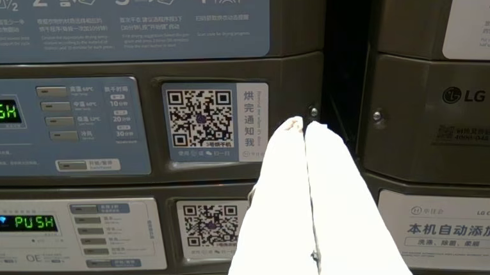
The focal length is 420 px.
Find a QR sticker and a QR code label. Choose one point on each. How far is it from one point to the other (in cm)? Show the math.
QR sticker: at (201, 108), depth ≈ 40.8 cm
QR code label: at (209, 218), depth ≈ 47.7 cm
Gap in the image plane ≈ 11.6 cm
Depth gap = 47.7 - 40.8 = 6.9 cm
Distance = √(gap in the image plane² + depth gap²) = √(11.6² + 6.9²) = 13.5 cm
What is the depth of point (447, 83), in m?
0.386
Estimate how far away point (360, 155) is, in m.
0.467
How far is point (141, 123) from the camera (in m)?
0.407
